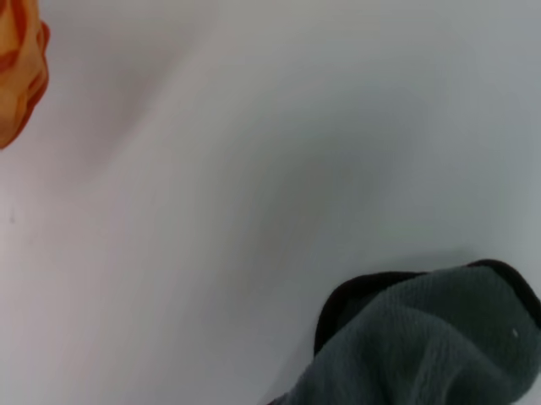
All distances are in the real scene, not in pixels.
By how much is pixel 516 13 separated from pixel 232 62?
0.436ft

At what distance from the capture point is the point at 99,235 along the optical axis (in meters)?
0.24

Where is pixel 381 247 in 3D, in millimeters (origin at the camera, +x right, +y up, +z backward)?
(55, -22, -232)

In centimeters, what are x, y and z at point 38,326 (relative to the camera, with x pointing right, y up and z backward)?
(-9.8, -5.8, -23.8)

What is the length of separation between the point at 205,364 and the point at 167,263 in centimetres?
4.7

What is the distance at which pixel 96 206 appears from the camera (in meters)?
0.24

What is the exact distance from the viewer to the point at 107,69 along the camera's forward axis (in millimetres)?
253

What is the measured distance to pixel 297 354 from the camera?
228 mm

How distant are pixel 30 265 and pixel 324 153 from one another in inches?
5.66

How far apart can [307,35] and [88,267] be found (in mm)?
148

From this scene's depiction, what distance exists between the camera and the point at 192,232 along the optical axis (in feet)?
0.78

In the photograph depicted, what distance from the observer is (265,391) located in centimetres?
22.7

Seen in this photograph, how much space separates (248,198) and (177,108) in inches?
2.17

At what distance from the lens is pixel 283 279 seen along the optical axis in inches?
9.18

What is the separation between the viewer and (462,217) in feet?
0.76

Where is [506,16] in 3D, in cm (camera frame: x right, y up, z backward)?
(11.5, 8.3, -24.3)

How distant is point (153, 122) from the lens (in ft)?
0.81

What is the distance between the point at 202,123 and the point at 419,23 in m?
0.11
